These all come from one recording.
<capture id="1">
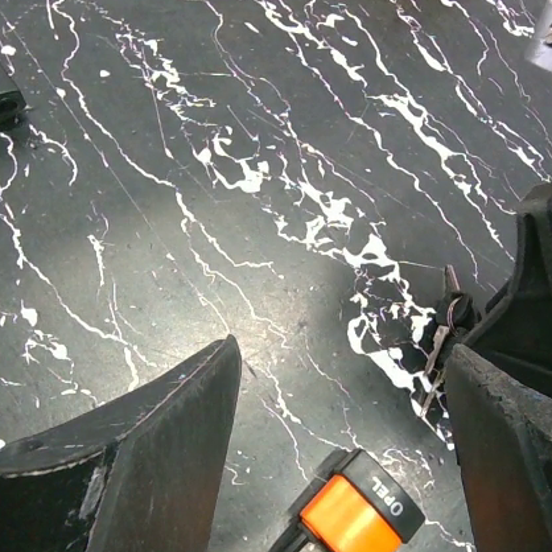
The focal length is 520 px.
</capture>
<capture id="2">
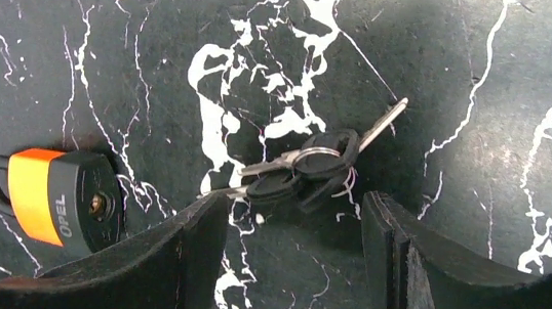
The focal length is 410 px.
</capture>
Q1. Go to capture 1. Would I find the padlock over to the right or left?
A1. Right.

